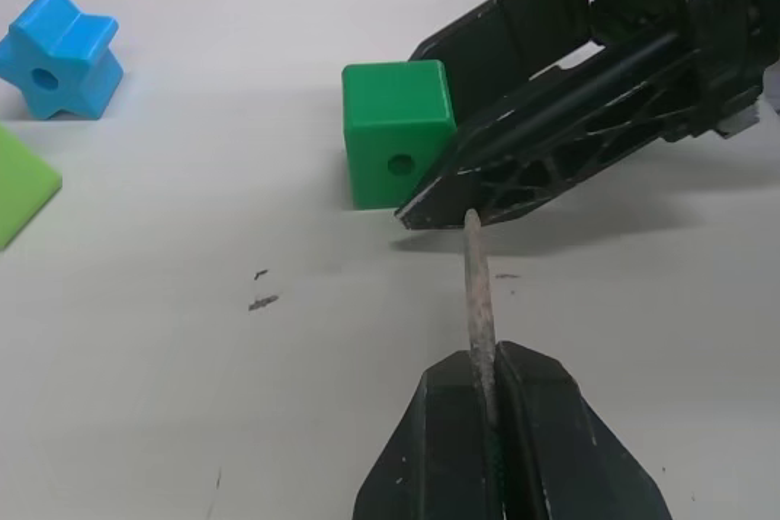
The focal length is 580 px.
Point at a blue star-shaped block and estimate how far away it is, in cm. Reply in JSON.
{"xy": [54, 57], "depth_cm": 17.5}
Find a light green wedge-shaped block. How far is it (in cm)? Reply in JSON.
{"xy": [13, 183], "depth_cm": 15.8}
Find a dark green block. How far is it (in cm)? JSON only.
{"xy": [400, 125], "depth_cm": 14.4}
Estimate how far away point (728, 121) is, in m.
0.140
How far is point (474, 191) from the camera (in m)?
0.137
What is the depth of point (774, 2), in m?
0.120
